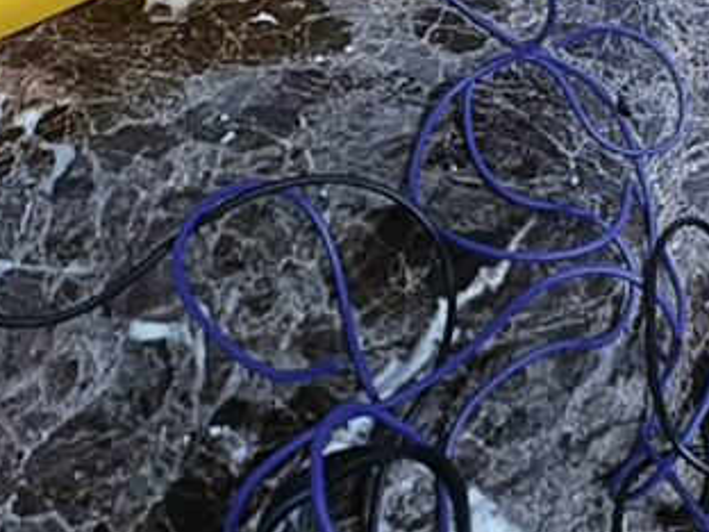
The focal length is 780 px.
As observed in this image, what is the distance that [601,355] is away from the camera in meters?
0.166

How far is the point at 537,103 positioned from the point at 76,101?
0.111 metres

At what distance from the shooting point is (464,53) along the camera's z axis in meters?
0.191

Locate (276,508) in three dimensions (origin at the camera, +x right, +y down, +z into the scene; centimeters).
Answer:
(-1.1, 3.6, 11.3)

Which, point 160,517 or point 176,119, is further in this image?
point 176,119

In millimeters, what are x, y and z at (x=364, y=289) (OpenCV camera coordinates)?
(2, 5, 156)

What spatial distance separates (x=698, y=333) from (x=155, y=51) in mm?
144

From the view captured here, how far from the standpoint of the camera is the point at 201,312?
0.144 meters

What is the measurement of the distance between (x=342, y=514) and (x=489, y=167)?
86mm

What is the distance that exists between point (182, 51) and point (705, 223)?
5.40 inches

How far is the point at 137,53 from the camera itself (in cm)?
16.4

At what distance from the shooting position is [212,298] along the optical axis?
147mm

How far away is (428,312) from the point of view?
0.158m

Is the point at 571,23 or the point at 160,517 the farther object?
the point at 571,23

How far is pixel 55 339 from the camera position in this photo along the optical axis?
0.135m

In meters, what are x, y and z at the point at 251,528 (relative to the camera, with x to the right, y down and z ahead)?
(-0.018, 0.046, 0.131)

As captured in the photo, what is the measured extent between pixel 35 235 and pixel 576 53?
0.483 feet

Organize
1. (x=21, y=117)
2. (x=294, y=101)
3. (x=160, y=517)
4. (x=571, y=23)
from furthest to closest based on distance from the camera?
1. (x=571, y=23)
2. (x=294, y=101)
3. (x=21, y=117)
4. (x=160, y=517)

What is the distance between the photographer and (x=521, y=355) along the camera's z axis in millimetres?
160

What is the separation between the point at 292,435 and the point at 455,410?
33 millimetres

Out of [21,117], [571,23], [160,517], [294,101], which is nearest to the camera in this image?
[160,517]

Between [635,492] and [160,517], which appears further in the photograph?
[635,492]

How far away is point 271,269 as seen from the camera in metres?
0.153
